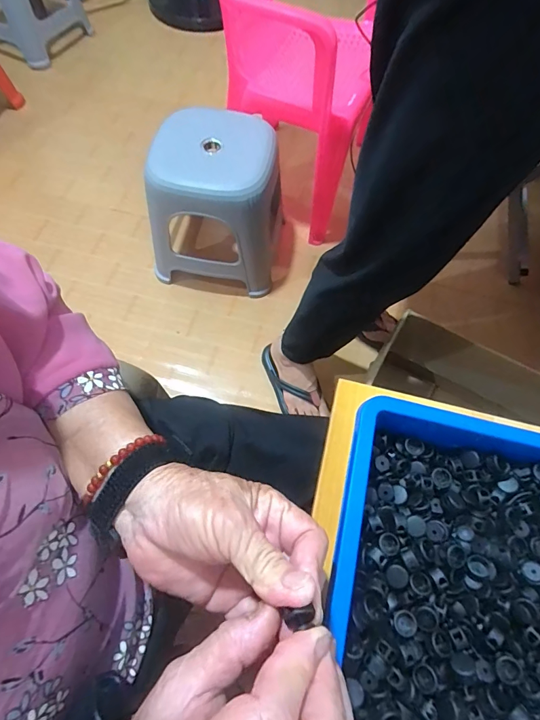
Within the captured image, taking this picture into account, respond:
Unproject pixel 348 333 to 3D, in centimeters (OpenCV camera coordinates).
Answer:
(14.7, -4.9, 75.6)

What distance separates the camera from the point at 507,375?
0.77m

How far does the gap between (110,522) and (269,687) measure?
133 mm

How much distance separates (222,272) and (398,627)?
861 millimetres

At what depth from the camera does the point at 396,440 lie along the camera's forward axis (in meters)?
0.36

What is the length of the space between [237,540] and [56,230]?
3.911ft

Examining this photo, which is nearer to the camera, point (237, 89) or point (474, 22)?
point (474, 22)

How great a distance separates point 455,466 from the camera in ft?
1.12

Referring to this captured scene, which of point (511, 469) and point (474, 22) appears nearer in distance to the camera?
point (474, 22)

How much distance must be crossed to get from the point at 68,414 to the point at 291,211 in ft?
3.52

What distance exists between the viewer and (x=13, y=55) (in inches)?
59.17

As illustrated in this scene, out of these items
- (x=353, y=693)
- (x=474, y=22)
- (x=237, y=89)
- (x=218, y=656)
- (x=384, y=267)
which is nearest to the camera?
(x=218, y=656)

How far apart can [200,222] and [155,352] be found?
14.60 inches

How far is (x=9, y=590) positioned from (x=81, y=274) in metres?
0.96

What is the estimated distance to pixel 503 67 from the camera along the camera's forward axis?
0.31m

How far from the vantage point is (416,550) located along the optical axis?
0.987 ft

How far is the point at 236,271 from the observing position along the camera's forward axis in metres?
1.02

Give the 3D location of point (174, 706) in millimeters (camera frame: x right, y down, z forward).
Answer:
(-45, 163, 186)

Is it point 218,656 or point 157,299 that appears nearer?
point 218,656

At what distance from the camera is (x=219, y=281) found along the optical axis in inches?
41.15

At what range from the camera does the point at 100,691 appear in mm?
239

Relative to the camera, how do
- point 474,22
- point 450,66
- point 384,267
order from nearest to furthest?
1. point 474,22
2. point 450,66
3. point 384,267

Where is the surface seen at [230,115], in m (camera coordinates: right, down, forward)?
(-0.087, -0.542, 0.899)
